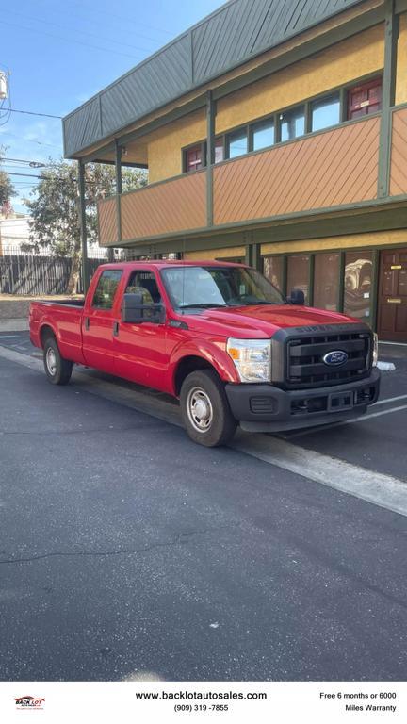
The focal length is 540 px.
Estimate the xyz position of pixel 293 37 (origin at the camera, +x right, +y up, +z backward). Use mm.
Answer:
(1587, 5724, -9523)

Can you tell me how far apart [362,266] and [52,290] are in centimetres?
2457

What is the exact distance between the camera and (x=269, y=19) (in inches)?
391

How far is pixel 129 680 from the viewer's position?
2281mm

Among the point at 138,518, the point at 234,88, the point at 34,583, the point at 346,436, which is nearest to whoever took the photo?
the point at 34,583

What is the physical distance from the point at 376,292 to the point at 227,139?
20.0 ft

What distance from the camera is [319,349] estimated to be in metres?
5.17

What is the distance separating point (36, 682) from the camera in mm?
2246

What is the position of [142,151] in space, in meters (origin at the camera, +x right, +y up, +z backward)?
(-2.11, 7.31, -18.73)

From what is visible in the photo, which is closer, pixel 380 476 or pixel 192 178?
pixel 380 476

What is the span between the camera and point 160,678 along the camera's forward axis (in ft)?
7.49

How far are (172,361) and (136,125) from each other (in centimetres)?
1112

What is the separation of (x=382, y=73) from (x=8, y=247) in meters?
35.7

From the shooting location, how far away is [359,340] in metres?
5.53

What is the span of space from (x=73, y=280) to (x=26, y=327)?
51.8 feet

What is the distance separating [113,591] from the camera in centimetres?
296

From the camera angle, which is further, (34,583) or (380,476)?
(380,476)

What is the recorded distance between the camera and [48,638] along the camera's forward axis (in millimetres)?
2553

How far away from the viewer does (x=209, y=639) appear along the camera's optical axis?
2.55 m

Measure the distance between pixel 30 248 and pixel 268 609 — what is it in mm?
35410

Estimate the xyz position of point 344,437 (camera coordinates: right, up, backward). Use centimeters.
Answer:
(155, -83, -593)

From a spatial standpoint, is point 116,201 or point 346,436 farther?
point 116,201

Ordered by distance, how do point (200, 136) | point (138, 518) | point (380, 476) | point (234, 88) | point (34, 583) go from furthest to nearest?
1. point (200, 136)
2. point (234, 88)
3. point (380, 476)
4. point (138, 518)
5. point (34, 583)
